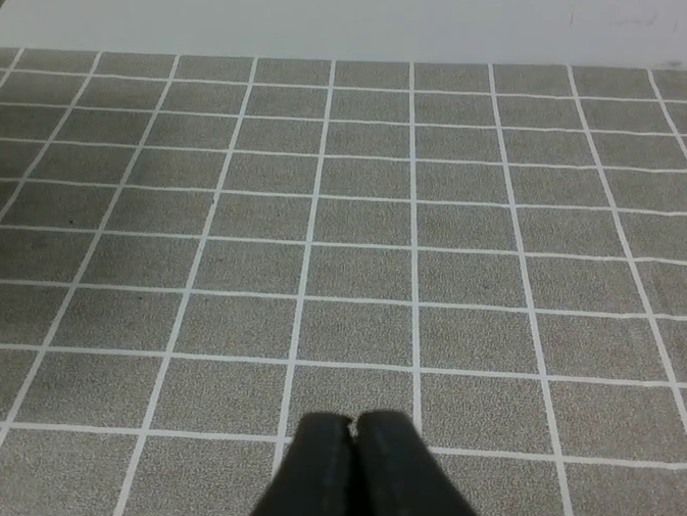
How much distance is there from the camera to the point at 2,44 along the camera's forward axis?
61.9cm

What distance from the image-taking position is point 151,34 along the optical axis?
616 mm

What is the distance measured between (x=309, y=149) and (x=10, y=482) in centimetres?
26.1

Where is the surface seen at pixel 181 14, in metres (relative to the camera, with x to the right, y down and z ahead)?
(-0.108, -0.162, 0.607)

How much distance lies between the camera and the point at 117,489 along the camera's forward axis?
32.5 cm

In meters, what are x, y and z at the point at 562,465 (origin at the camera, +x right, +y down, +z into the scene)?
(0.080, 0.076, 0.344)

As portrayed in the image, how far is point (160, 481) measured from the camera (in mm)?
329

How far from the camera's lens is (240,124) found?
54.3cm

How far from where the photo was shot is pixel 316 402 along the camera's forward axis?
363 millimetres

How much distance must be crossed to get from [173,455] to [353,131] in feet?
0.846

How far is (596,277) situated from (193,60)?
30.9 centimetres

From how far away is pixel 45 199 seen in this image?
0.470 meters

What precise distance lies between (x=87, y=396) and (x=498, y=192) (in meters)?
0.243

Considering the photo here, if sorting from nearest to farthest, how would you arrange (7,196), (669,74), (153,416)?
(153,416) → (7,196) → (669,74)

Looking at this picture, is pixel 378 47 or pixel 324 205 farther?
pixel 378 47

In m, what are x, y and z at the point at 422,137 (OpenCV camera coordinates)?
(0.046, -0.070, 0.539)

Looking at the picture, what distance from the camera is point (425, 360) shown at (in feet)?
1.266

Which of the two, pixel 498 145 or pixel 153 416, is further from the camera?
pixel 498 145

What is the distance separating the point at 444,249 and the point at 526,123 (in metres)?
0.146

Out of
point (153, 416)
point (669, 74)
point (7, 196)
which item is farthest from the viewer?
point (669, 74)

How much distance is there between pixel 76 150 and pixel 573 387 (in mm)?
297

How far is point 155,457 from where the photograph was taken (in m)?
0.337

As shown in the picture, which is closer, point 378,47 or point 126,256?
point 126,256
